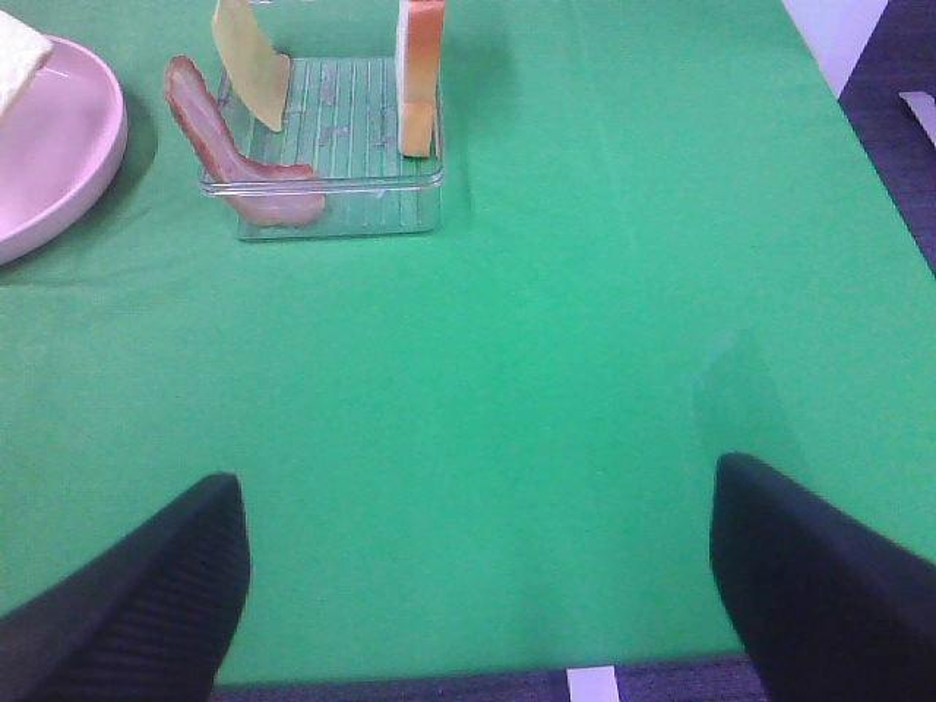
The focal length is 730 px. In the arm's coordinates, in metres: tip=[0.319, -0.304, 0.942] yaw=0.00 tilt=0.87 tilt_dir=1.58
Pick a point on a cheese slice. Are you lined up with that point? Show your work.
Cheese slice: at (258, 72)
Where the gripper would land, going straight down: (460, 646)
Gap right in the picture ≈ -0.132 m
Gap up in the picture ≈ 0.344 m
Picture right, in the arm's axes = (cos(yaw), sin(yaw)) = (cos(0.00), sin(0.00)) = (1.000, 0.000)
Picture up, in the arm's axes = (-sin(yaw), cos(yaw)) = (0.000, 1.000)
Move = gap right × picture right + gap up × picture up = -0.132 × (1.000, 0.000) + 0.344 × (0.000, 1.000) = (-0.132, 0.344) m
New position = tip + move = (0.319, -0.304) + (-0.132, 0.344) = (0.187, 0.040) m
Distance to move = √((-0.132)² + 0.344²) = 0.368 m
Lined up (within 0.02 m)? 0.368 ≥ 0.02, so no
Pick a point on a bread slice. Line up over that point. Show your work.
Bread slice: at (420, 22)
Where the gripper would land, going straight down: (460, 646)
Gap right in the picture ≈ -0.021 m
Gap up in the picture ≈ 0.295 m
Picture right, in the arm's axes = (cos(yaw), sin(yaw)) = (cos(0.00), sin(0.00)) = (1.000, 0.000)
Picture up, in the arm's axes = (-sin(yaw), cos(yaw)) = (0.000, 1.000)
Move = gap right × picture right + gap up × picture up = -0.021 × (1.000, 0.000) + 0.295 × (0.000, 1.000) = (-0.021, 0.295) m
New position = tip + move = (0.319, -0.304) + (-0.021, 0.295) = (0.298, -0.009) m
Distance to move = √((-0.021)² + 0.295²) = 0.296 m
Lined up to begin with (within 0.02 m)? 0.296 ≥ 0.02, so no
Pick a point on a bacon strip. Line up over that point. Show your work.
Bacon strip: at (193, 106)
Where the gripper would land, going straight down: (460, 646)
Gap right in the picture ≈ -0.141 m
Gap up in the picture ≈ 0.258 m
Picture right, in the arm's axes = (cos(yaw), sin(yaw)) = (cos(0.00), sin(0.00)) = (1.000, 0.000)
Picture up, in the arm's axes = (-sin(yaw), cos(yaw)) = (0.000, 1.000)
Move = gap right × picture right + gap up × picture up = -0.141 × (1.000, 0.000) + 0.258 × (0.000, 1.000) = (-0.141, 0.258) m
New position = tip + move = (0.319, -0.304) + (-0.141, 0.258) = (0.178, -0.046) m
Distance to move = √((-0.141)² + 0.258²) = 0.294 m
Lined up to begin with (within 0.02 m)? 0.294 ≥ 0.02, so no
